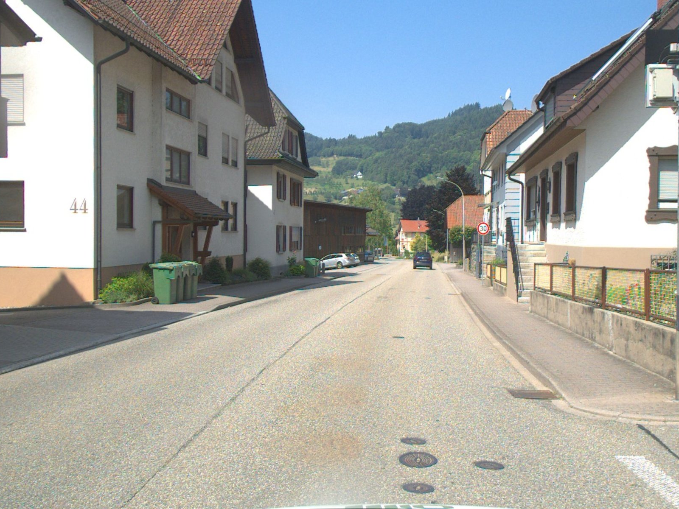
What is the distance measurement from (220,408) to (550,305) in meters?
10.2

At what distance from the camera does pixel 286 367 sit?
9109 mm

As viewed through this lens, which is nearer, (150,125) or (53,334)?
(53,334)

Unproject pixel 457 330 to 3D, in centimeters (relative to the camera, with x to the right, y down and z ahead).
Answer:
(246, 151, 1421)

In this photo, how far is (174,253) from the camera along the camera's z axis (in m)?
22.9

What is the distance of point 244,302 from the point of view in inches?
852

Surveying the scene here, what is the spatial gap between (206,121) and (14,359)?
19125 mm

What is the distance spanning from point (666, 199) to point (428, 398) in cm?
1170

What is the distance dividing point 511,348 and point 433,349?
133 cm

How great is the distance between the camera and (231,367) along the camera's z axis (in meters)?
9.26

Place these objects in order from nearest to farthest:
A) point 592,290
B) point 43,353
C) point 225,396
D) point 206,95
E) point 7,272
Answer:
1. point 225,396
2. point 43,353
3. point 592,290
4. point 7,272
5. point 206,95

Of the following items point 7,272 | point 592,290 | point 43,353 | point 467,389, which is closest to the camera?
point 467,389

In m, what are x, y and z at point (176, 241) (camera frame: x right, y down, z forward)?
(-6.05, -0.48, 25.66)

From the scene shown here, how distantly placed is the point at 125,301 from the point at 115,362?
9.16m

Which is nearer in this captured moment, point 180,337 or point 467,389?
point 467,389

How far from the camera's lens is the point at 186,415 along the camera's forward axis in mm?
6515

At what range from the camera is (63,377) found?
28.6 feet

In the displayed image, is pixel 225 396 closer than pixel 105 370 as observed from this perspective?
Yes

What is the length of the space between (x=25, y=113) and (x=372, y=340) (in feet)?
42.1

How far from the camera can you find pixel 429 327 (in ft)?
47.9

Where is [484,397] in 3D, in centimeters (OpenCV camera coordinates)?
(157, 147, 737)

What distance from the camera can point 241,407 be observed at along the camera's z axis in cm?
682

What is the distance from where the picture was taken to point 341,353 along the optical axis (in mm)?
10538
